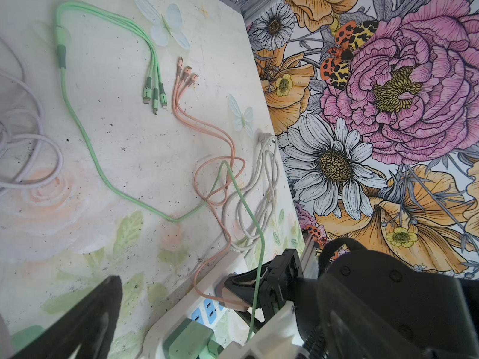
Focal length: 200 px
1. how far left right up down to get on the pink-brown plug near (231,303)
right by 0.014 m, down by 0.188 m
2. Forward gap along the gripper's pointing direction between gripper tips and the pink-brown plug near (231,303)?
about 0.110 m
